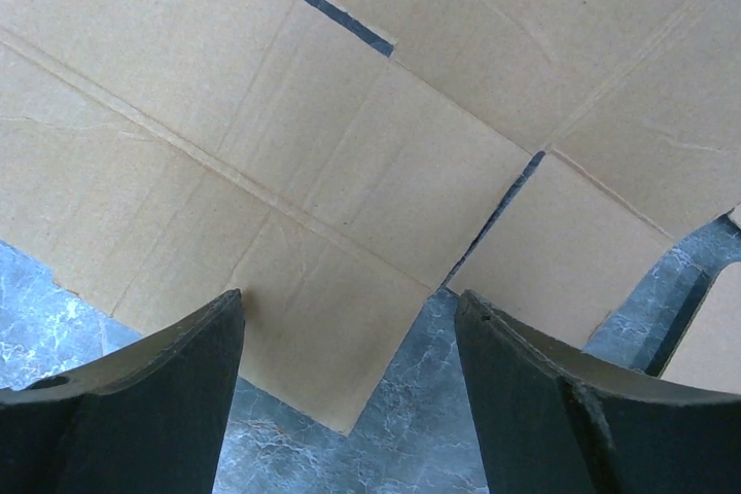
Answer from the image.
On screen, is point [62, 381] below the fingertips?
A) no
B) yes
B
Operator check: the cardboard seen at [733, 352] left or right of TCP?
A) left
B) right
B
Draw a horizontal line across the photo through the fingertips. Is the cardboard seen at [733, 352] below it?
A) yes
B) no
A
